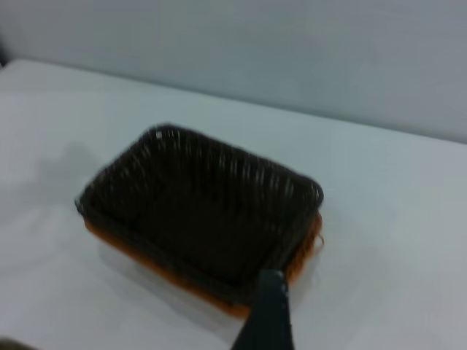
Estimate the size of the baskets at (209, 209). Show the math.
Physical size ≈ 28.9 cm
Edges: (114, 158), (295, 255)
Apparent size = √((295 - 114)² + (255 - 158)²) = 205 px
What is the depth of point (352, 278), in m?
0.642
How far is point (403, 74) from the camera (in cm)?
75.4
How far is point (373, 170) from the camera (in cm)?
77.2
